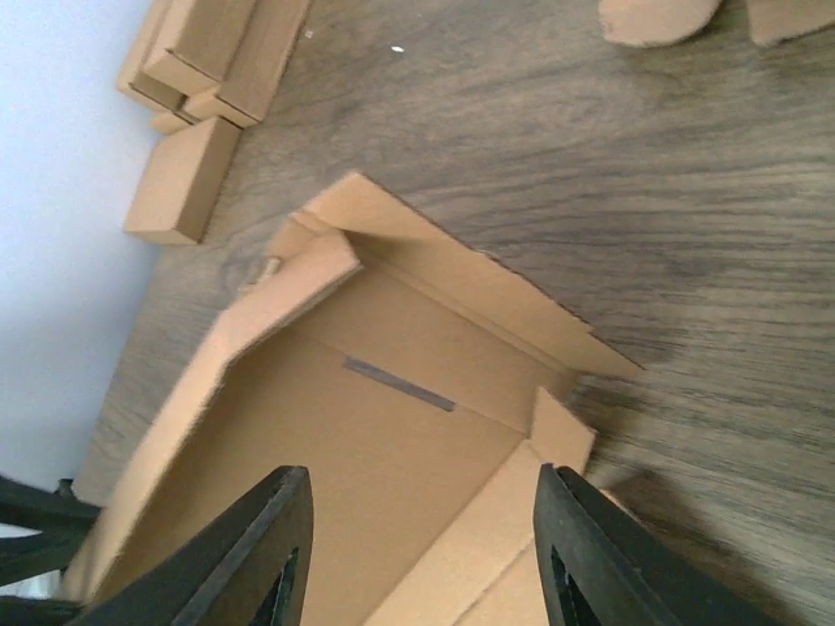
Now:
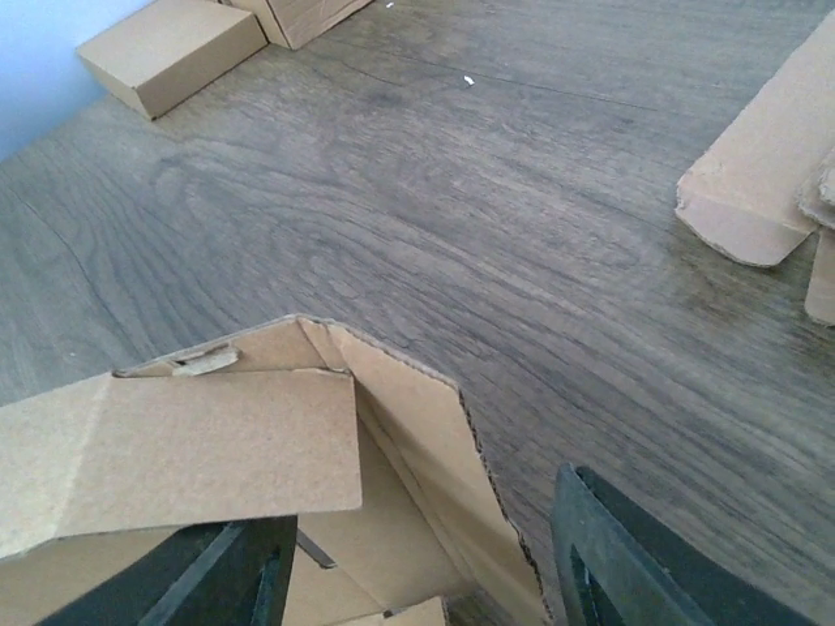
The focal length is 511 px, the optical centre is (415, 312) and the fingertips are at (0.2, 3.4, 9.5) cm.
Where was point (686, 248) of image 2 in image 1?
[636, 60]
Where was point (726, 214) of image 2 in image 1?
[649, 9]
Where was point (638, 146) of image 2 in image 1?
[555, 4]
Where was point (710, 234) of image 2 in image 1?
[640, 37]
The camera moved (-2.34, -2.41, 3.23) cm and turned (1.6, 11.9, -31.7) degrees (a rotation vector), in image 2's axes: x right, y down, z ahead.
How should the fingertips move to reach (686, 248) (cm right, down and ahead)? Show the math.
Same point in image 1: (636, 60)
Lens distortion: small
Without the rotation = (636, 60) rotated by (-1.6, -11.9, 31.7) degrees = (606, 209)
Disparity in x = 606 - 686 = -80 px
Pixels from centre = 606 - 415 = 191 px
Depth = (focal length * move right - pixels from centre * move ahead) / disparity = (511 * (-2.34) - 191 * 3.23) / (-80) = (-1195.74 - 616.93) / (-80) = -1812.67 / (-80) = 22.7 cm
Right of the camera ≈ 12.2 cm
Down from the camera ≈ -2.9 cm
From the fingertips = (right, down, depth) - fingertips = (12.2, -2.9, 22.7) - (0.2, 3.4, 9.5) = (12.0, -6.3, 13.2) cm
Between the fingers? no
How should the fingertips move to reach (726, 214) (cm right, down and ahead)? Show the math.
Same point in image 1: (649, 9)
Lens distortion: small
Without the rotation = (649, 9) rotated by (-1.6, -11.9, 31.7) degrees = (637, 177)
Disparity in x = 637 - 726 = -89 px
Pixels from centre = 637 - 415 = 222 px
Depth = (focal length * move right - pixels from centre * move ahead) / disparity = (511 * (-2.34) - 222 * 3.23) / (-89) = (-1195.74 - 717.06) / (-89) = -1912.8 / (-89) = 21.5 cm
Right of the camera ≈ 13.2 cm
Down from the camera ≈ -4.2 cm
From the fingertips = (right, down, depth) - fingertips = (13.2, -4.2, 21.5) - (0.2, 3.4, 9.5) = (13.0, -7.6, 12.0) cm
Between the fingers? no
